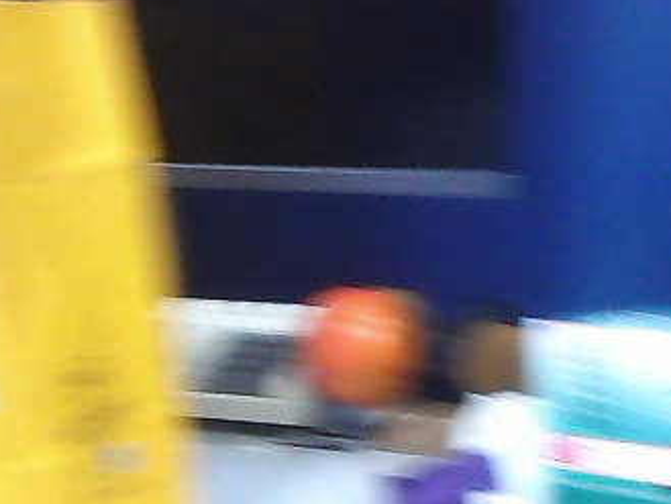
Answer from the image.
[request] please estimate depth for point (586, 478)
Measure in cm.
[reply] About 37.9 centimetres
[request] Work out how far point (578, 290) is from point (588, 76). Measure in cm.
[reply] About 16.4 centimetres
[request] Point (588, 76) — depth, in cm?
[reply] About 67.5 centimetres
[request] how far point (288, 105) from point (586, 478)
Measure in cm.
[reply] About 32.8 centimetres
